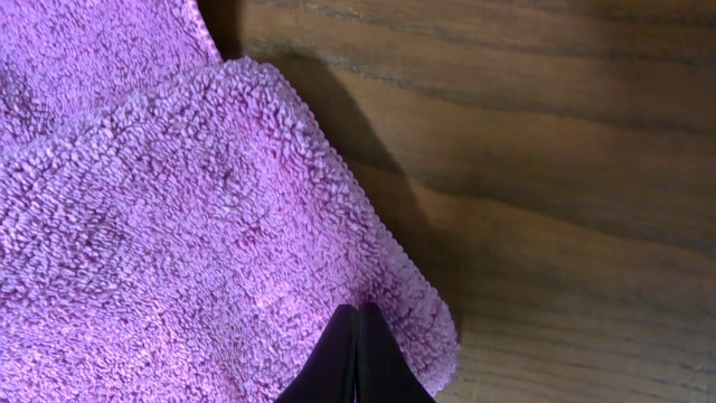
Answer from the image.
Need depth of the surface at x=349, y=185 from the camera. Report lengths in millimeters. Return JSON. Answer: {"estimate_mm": 96}
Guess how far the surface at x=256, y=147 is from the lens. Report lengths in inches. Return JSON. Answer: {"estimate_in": 3.9}
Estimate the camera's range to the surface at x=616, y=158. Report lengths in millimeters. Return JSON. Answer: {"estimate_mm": 98}
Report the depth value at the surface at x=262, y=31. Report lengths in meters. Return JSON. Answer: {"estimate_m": 0.111}
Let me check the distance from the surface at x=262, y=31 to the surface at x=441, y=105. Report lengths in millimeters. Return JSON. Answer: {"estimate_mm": 59}
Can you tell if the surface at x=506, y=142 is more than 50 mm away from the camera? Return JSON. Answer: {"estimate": true}
